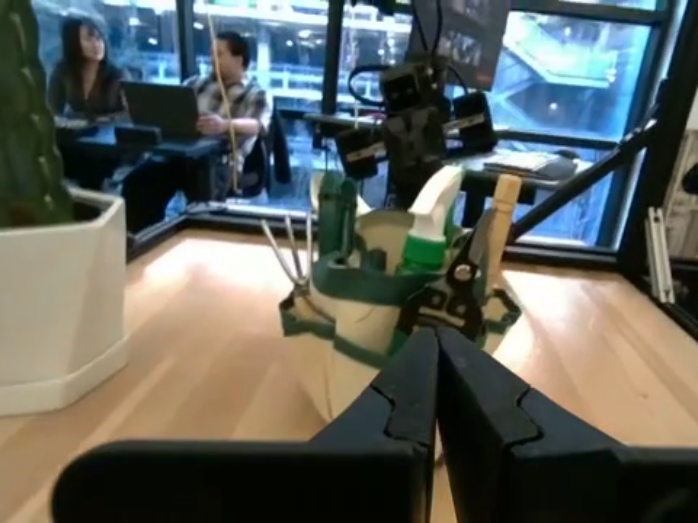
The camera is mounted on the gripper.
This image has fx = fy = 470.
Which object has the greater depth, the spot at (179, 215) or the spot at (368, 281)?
The spot at (179, 215)
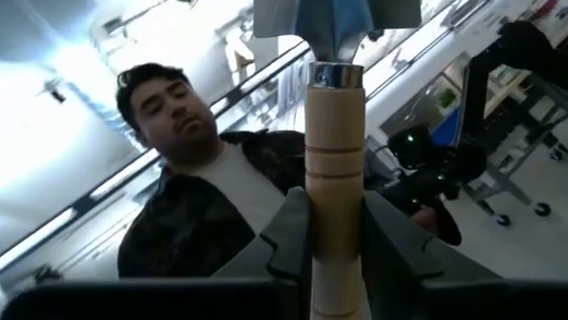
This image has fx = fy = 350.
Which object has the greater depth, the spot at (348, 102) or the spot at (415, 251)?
The spot at (348, 102)
